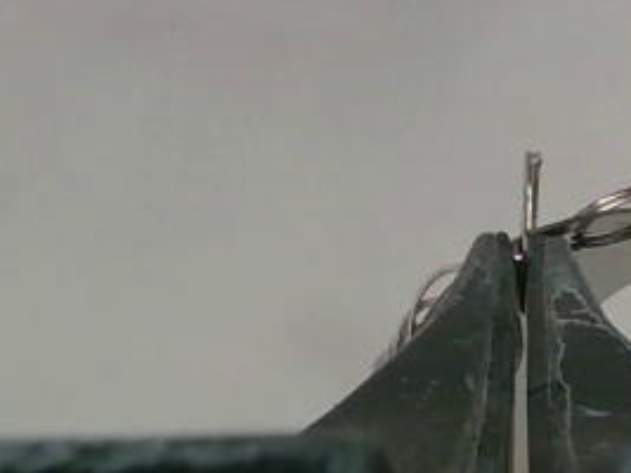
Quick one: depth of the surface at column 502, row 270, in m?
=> 0.127m
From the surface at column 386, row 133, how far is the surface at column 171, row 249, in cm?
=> 10.9cm
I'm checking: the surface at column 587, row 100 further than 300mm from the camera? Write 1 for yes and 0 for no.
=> 1
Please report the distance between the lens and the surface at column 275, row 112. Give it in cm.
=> 49.9cm
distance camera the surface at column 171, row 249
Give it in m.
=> 0.480m
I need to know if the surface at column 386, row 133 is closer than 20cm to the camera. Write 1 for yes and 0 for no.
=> 0
